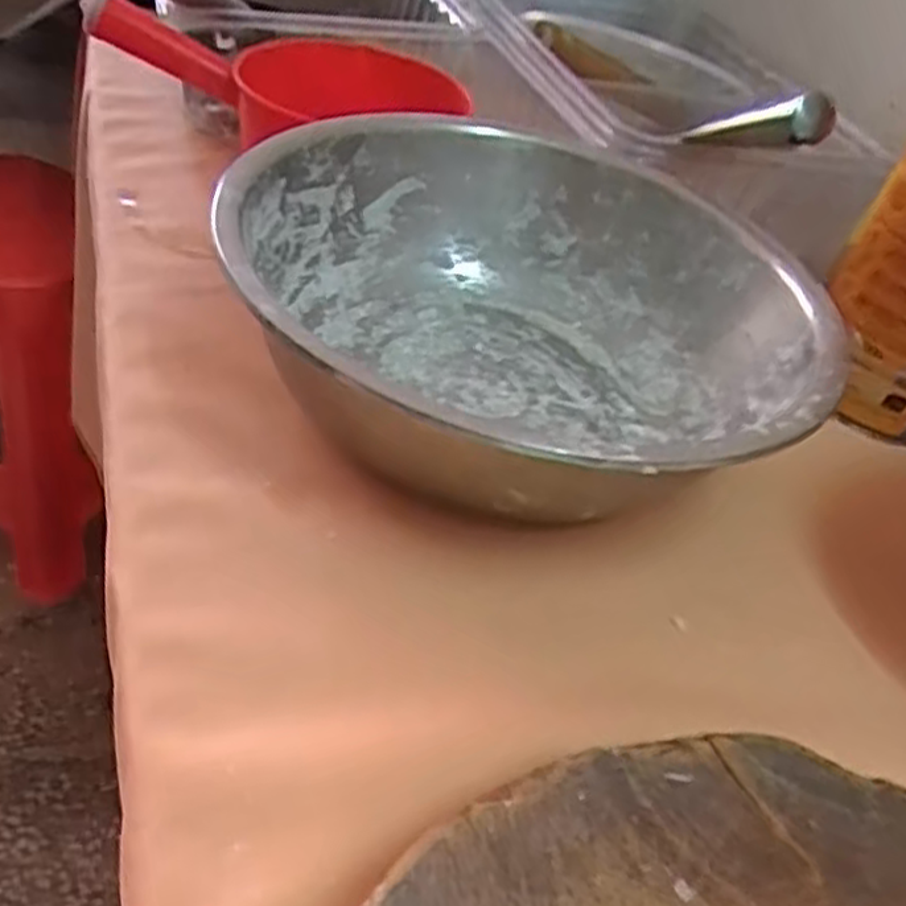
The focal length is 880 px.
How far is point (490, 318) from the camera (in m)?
0.454
